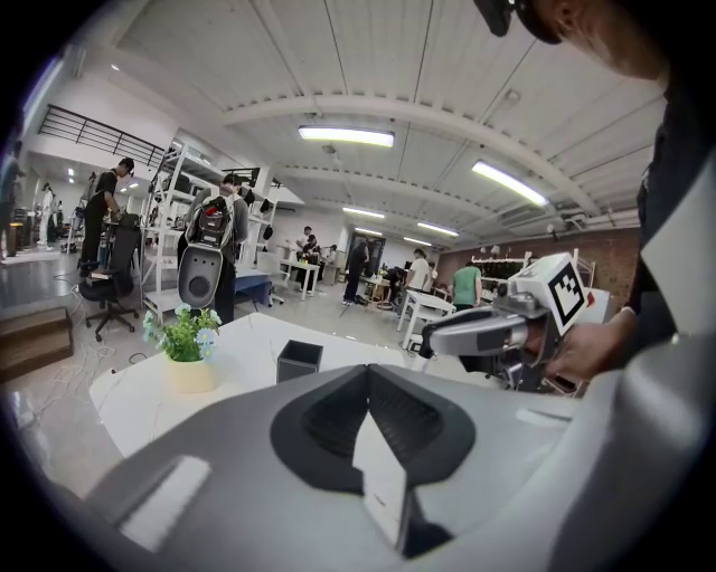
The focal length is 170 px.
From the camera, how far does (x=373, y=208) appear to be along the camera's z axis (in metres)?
4.671

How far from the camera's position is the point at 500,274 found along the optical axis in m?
2.937

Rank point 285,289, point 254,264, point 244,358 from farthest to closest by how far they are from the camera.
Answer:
point 285,289 > point 254,264 > point 244,358

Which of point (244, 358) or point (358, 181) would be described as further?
point (358, 181)

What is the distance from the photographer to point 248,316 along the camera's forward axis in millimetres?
674

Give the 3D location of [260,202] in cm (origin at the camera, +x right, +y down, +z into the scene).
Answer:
(-197.6, -161.9, 285.7)

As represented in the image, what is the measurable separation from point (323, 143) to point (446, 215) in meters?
3.446

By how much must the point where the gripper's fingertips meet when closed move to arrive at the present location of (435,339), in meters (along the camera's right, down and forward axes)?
(0.071, 0.004, 0.054)

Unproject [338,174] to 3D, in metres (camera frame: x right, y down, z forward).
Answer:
(-0.471, -2.376, 3.254)

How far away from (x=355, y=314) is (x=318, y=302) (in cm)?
87.1

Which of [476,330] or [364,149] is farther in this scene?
[364,149]

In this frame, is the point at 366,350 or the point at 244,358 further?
the point at 366,350

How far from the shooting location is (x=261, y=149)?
245.1 cm

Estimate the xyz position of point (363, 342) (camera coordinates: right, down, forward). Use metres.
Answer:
(0.040, 0.820, 2.300)

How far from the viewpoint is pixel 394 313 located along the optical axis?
4144mm

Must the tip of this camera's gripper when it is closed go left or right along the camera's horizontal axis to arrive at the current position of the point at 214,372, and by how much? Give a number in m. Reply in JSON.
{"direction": "left", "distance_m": 0.334}

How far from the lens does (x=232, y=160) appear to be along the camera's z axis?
217.75 inches

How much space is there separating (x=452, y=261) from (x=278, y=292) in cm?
479.6

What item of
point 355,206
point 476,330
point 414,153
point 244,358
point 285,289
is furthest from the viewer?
point 355,206

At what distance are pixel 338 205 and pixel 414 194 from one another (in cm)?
231.8

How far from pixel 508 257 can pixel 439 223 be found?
2.361 metres

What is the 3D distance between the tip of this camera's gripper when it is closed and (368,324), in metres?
2.981

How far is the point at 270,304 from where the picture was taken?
2.689 m

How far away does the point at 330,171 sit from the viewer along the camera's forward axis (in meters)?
3.239

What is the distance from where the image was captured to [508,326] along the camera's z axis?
131 mm

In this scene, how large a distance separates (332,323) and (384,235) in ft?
10.303

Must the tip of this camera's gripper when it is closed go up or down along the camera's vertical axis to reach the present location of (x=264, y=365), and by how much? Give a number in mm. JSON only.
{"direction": "down", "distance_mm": 180}
